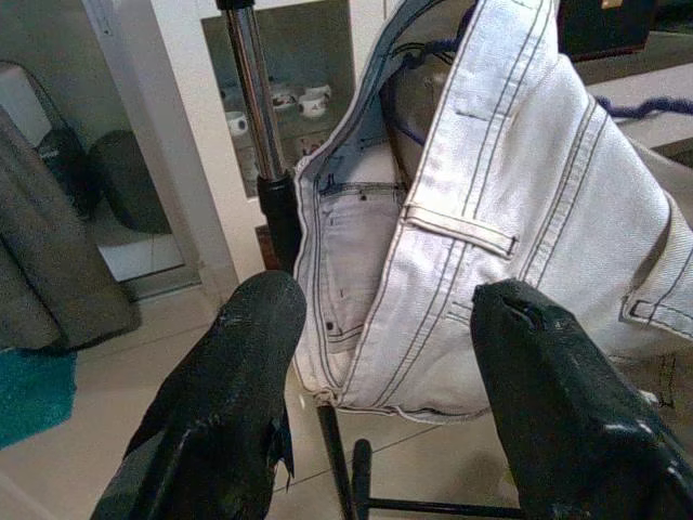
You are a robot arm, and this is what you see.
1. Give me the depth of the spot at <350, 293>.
Approximately 411 millimeters.
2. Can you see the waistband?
Yes.
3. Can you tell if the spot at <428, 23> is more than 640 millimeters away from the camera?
No.
